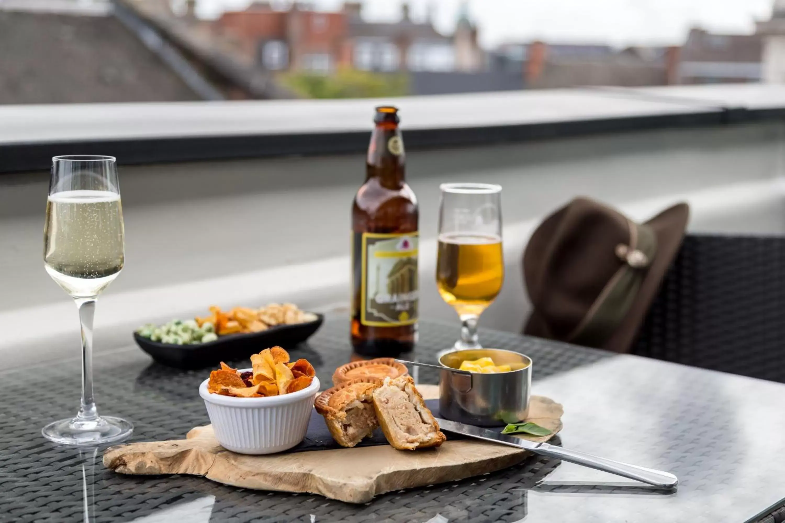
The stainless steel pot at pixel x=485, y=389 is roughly 7.4 centimeters across.
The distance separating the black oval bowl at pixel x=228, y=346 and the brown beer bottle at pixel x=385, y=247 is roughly 18.2 centimeters.
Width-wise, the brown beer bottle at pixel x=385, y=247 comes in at 6.4 centimeters.
